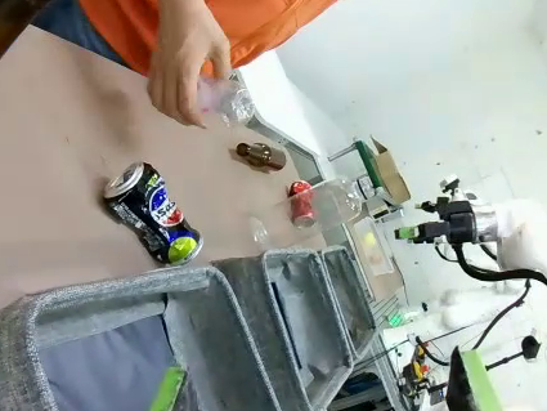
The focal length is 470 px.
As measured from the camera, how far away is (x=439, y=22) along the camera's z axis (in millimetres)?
3109

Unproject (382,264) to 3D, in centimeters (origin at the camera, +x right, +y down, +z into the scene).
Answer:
(67.4, 35.5, 280.1)

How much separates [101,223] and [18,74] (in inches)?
7.72

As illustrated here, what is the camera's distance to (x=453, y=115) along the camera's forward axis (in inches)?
142.18

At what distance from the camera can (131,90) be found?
674 millimetres

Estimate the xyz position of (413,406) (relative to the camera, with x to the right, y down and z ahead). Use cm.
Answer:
(73.6, 101.5, 217.7)

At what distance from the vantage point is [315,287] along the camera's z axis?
2.722 feet

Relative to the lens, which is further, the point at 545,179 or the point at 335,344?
the point at 545,179

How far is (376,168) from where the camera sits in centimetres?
257.4

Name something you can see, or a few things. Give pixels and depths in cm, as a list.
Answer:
- Bottle bin (27, 327): 24.9 cm

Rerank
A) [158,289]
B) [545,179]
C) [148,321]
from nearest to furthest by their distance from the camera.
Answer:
[158,289], [148,321], [545,179]

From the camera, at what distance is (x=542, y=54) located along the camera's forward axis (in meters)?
3.324

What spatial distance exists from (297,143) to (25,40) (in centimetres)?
127.0

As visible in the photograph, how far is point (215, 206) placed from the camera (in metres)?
0.763

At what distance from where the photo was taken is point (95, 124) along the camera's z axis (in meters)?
0.552

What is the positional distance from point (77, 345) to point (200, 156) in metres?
0.471

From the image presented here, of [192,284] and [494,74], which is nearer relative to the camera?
[192,284]

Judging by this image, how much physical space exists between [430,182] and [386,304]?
4.660 ft
